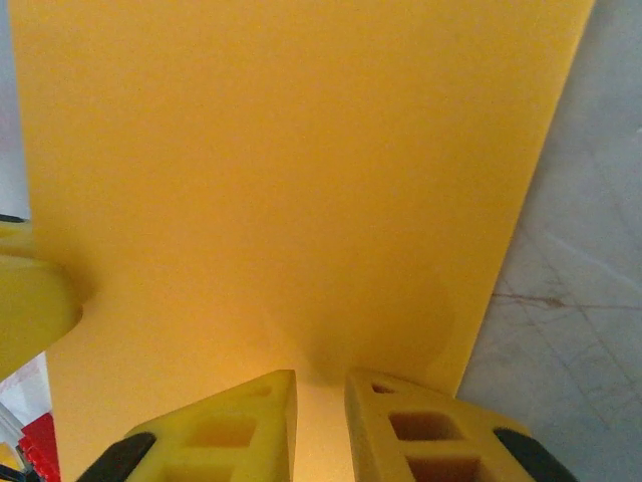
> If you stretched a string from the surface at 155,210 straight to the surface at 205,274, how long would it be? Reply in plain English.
Looks like 1.9 cm.
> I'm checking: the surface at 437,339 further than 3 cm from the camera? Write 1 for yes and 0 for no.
1
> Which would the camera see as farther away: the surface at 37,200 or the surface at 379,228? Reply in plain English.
The surface at 37,200 is deeper.
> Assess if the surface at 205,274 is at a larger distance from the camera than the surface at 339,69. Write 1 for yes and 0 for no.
1
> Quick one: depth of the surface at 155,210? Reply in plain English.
Depth: 9.2 cm.
